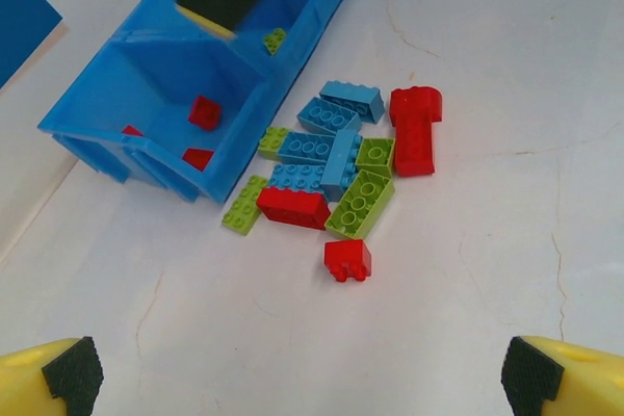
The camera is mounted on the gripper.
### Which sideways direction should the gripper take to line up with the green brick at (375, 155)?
Right.

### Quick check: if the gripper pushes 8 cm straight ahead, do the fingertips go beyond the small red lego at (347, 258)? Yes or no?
No.

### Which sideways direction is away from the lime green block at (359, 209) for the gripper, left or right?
Left.

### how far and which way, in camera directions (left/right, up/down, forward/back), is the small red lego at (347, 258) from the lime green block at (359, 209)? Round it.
Left by 1 cm, down by 4 cm, back by 3 cm.

